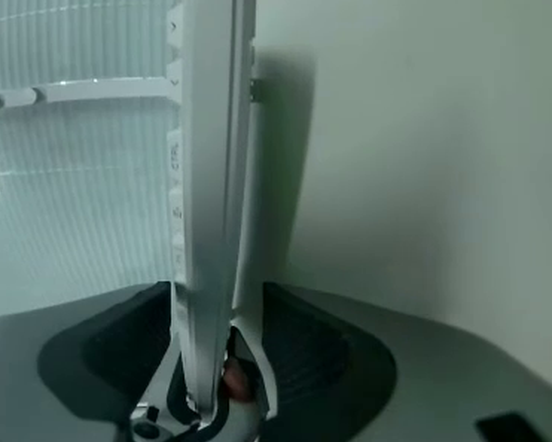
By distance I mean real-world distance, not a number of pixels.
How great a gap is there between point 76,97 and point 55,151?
4.99 inches

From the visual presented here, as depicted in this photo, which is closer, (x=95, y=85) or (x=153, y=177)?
(x=95, y=85)

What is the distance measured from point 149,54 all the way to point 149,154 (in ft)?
0.633

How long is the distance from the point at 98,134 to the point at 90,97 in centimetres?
7.8

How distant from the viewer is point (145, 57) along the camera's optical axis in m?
0.274

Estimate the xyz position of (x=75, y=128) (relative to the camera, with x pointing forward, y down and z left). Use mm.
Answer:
(282, -156, 366)

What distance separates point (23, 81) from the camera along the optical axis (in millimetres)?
179

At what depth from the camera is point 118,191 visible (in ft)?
1.269

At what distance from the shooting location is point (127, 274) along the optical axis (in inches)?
19.73

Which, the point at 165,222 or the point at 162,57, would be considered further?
the point at 165,222

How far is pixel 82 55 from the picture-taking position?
0.717 ft

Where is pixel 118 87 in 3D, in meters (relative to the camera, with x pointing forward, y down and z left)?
(0.268, -0.218, 0.259)

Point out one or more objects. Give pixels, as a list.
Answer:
- keyboard (207, 148)
- desk (457, 87)

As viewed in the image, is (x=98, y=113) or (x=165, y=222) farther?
(x=165, y=222)

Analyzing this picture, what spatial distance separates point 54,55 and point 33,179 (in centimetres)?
25.6

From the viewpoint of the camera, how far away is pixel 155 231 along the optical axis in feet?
1.554

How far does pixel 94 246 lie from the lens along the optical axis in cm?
42.3

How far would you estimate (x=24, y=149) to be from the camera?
0.247 meters
